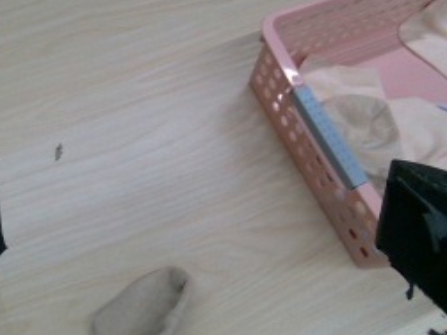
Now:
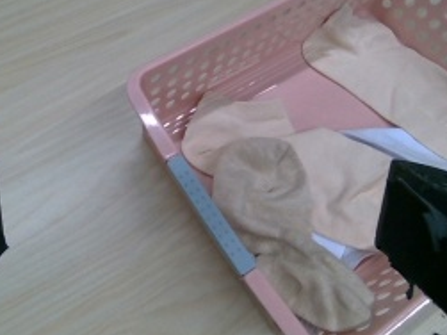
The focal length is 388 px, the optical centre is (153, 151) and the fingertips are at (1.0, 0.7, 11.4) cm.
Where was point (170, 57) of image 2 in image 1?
[296, 8]
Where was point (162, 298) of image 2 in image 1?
[258, 220]
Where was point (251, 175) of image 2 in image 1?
[347, 128]
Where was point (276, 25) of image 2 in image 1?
[386, 0]
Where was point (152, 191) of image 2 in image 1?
[253, 131]
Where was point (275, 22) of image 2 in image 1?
out of view
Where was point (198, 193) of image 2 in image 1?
[320, 116]
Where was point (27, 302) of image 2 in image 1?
[139, 204]
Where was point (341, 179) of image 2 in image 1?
[430, 141]
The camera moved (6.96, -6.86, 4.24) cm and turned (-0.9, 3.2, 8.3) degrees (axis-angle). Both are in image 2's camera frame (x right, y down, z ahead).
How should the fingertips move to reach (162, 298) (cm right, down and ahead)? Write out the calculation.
In image 1: (258, 220)
Lens distortion: small
Corrected for the turn = (258, 220) rotated by (0.9, -3.2, -8.3) degrees = (243, 199)
Parallax in y = 199 - 298 = -99 px
Pixels from centre = 199 - 151 = 48 px
Depth = (focal length * move down - pixels from centre * move ahead) / parallax = (388 * (-6.86) - 48 * 4.24) / (-99) = (-2661.68 - 203.52) / (-99) = -2865.2 / (-99) = 28.9 cm
Right of the camera = (x - centre x) * depth / focal length = (162 - 153) * 28.9 / 388 = 0.7 cm
Down from the camera = (y - centre y) * depth / focal length = (298 - 151) * 28.9 / 388 = 10.9 cm
From the fingertips = (right, down, depth) - fingertips = (0.7, 10.9, 28.9) - (1.0, 0.7, 11.4) = (-0.3, 10.2, 17.5) cm
Between the fingers? no
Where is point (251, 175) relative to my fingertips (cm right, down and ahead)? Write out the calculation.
In image 1: (347, 128)
Lens distortion: small
Corrected for the turn = (347, 128) rotated by (0.9, -3.2, -8.3) degrees = (315, 97)
Parallax in y = 97 - 175 = -78 px
Pixels from centre = 97 - 151 = -54 px
Depth = (focal length * move down - pixels from centre * move ahead) / parallax = (388 * (-6.86) - (-54) * 4.24) / (-78) = (-2661.68 - (-228.96)) / (-78) = -2432.72 / (-78) = 31.2 cm
Right of the camera = (x - centre x) * depth / focal length = (251 - 153) * 31.2 / 388 = 7.9 cm
Down from the camera = (y - centre y) * depth / focal length = (175 - 151) * 31.2 / 388 = 1.9 cm
From the fingertips = (right, down, depth) - fingertips = (7.9, 1.9, 31.2) - (1.0, 0.7, 11.4) = (6.9, 1.2, 19.8) cm
Between the fingers? no
